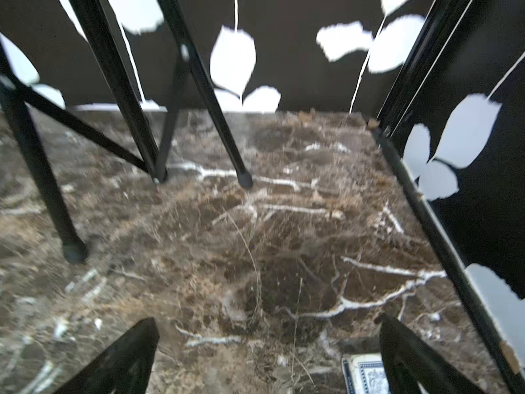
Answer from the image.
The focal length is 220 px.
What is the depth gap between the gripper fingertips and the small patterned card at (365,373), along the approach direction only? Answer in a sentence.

Moving straight along its axis, the tool tip reaches the level of the small patterned card at (365,373) after 1.6 in.

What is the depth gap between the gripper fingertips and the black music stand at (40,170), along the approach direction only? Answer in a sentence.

Moving straight along its axis, the tool tip reaches the level of the black music stand at (40,170) after 4.0 in.

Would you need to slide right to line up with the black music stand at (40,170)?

no

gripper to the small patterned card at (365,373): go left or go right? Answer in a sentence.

Relative to the end effector, the small patterned card at (365,373) falls on the right.

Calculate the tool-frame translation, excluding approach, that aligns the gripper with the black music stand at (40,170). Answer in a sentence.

To line the gripper up with the black music stand at (40,170) in its own frame, it should move 6.9 in left and 1.3 in up.

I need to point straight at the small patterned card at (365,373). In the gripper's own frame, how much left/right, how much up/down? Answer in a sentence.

The alignment correction needed for the small patterned card at (365,373) in the end effector's frame is 3.3 in right and 4.4 in down.

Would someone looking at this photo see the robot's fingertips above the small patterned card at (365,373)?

Yes.

